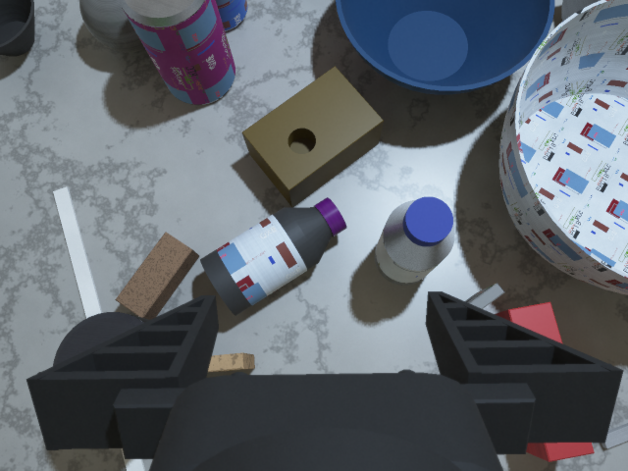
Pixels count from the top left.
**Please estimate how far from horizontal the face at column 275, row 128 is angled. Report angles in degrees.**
0°

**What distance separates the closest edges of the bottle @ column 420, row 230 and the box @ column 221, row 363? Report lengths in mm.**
124mm

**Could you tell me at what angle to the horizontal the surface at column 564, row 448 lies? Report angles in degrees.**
0°

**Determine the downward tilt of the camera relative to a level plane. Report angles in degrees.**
76°

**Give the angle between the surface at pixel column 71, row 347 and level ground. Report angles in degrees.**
0°

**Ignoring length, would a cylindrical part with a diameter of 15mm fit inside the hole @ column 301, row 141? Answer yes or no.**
yes

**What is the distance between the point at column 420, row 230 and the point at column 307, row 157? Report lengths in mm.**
129mm

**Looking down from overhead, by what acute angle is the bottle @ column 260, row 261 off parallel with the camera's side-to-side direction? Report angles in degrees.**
33°

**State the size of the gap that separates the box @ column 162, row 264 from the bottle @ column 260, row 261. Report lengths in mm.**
12mm

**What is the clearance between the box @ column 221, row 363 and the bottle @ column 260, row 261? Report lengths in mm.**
30mm

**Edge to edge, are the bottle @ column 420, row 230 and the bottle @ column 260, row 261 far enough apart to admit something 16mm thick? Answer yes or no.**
yes

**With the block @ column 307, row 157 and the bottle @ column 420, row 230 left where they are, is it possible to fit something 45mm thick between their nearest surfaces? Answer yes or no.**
yes

